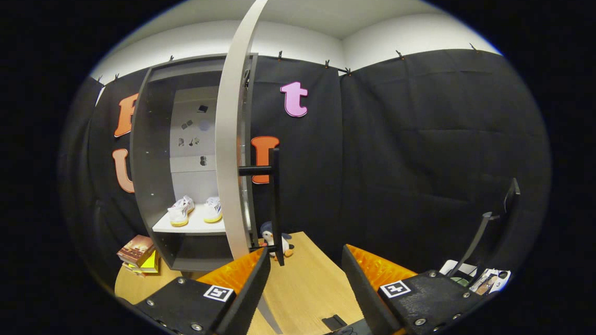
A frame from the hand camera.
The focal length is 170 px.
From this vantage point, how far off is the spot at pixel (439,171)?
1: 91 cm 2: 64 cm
2
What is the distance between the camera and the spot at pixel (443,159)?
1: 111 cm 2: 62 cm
2
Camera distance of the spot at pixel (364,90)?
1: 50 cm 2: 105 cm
2
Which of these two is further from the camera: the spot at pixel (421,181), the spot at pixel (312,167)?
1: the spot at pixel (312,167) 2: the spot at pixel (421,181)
1
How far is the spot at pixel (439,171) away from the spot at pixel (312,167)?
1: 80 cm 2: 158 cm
1
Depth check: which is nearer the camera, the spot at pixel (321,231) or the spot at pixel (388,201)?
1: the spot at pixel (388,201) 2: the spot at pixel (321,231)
1
